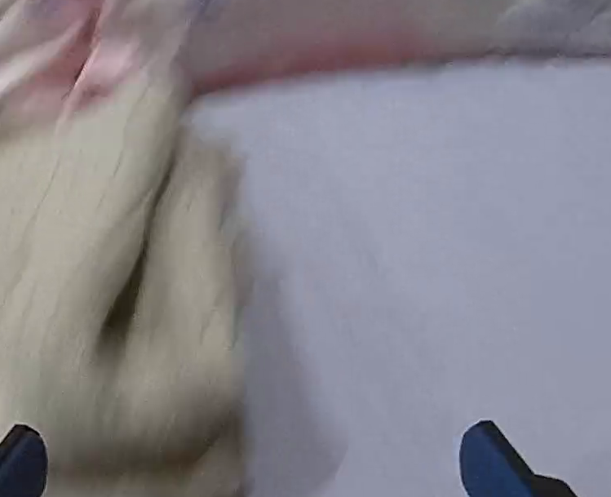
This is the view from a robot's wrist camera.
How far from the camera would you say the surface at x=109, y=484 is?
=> 144 mm
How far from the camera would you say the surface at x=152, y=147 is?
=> 215 mm
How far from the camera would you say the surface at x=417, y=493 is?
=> 152 mm
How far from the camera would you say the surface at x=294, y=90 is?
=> 338 mm
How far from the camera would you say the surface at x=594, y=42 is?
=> 309 mm
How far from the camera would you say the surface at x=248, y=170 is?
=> 280 mm
